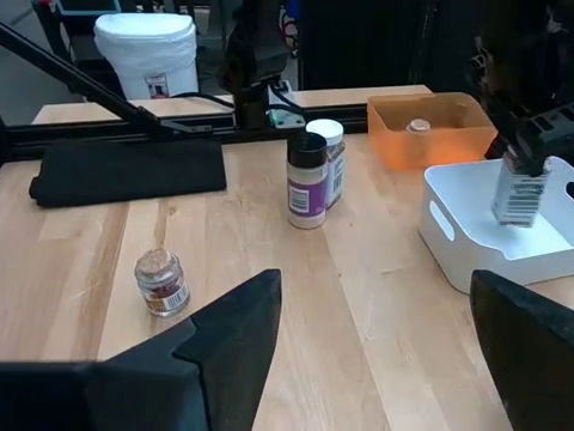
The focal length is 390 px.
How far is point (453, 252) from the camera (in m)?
0.406
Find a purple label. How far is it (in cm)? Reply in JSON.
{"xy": [306, 196], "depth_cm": 45.0}
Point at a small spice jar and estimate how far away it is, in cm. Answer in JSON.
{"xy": [163, 286], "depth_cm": 34.7}
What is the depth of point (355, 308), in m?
0.396
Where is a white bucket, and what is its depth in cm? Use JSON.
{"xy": [144, 41], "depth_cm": 181.0}
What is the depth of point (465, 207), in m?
0.508
